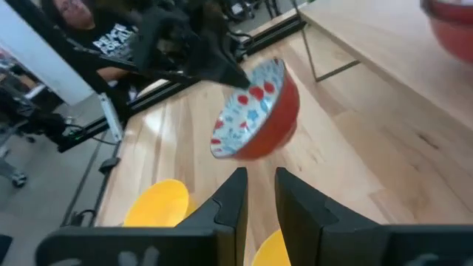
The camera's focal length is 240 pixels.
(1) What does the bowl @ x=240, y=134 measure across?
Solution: I'd estimate 0.101 m.
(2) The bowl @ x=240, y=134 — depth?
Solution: The bowl @ x=240, y=134 sits about 0.279 m away.
